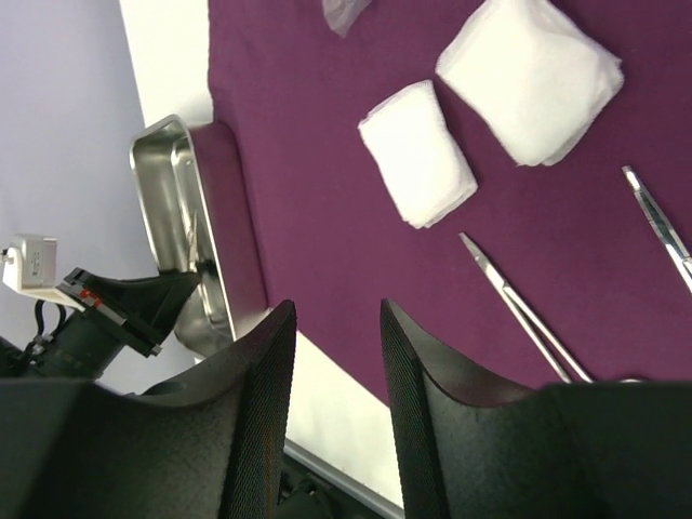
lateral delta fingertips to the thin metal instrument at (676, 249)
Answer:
right by 13.5 cm
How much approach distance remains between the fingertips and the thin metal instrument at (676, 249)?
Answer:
2.9 cm
